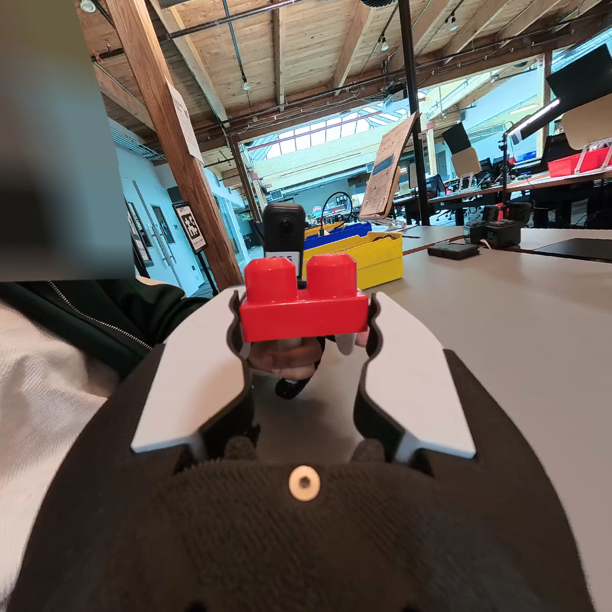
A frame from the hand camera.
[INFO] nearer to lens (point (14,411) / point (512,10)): point (14,411)
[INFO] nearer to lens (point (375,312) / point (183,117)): point (375,312)
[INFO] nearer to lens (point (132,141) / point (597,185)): point (597,185)
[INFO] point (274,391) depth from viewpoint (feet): 1.1
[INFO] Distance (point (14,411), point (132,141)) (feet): 18.7
